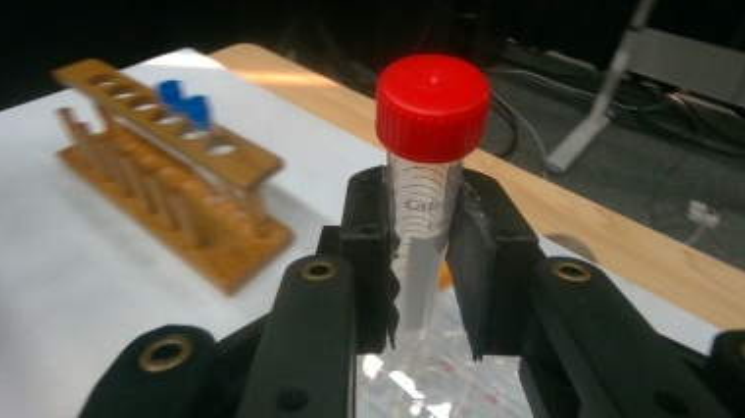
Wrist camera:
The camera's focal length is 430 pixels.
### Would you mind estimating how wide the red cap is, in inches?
0.7

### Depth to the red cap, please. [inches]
2.8

